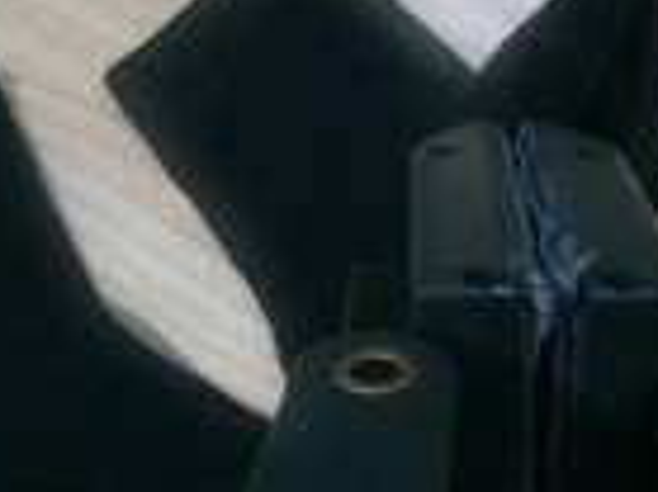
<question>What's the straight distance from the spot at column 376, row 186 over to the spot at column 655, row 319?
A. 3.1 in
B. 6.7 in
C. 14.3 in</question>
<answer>B. 6.7 in</answer>
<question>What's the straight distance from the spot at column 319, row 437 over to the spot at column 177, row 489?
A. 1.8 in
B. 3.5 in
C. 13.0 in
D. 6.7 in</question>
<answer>D. 6.7 in</answer>
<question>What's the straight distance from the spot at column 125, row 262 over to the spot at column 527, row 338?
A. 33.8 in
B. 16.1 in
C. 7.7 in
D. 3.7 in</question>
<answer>C. 7.7 in</answer>
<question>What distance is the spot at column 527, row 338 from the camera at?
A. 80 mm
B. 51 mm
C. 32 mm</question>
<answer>A. 80 mm</answer>
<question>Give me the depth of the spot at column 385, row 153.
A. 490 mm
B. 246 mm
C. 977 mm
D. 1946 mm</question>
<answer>B. 246 mm</answer>
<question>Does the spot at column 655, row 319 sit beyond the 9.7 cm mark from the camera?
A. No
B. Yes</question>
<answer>A. No</answer>
